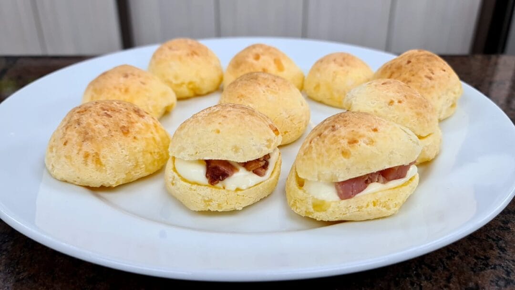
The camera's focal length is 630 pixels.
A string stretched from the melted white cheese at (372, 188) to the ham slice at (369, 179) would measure 0.5 cm.
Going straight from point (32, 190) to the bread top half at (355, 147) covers 15.3 cm.
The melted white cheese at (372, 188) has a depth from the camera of 28.6 cm.
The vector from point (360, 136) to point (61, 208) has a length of 13.9 cm.
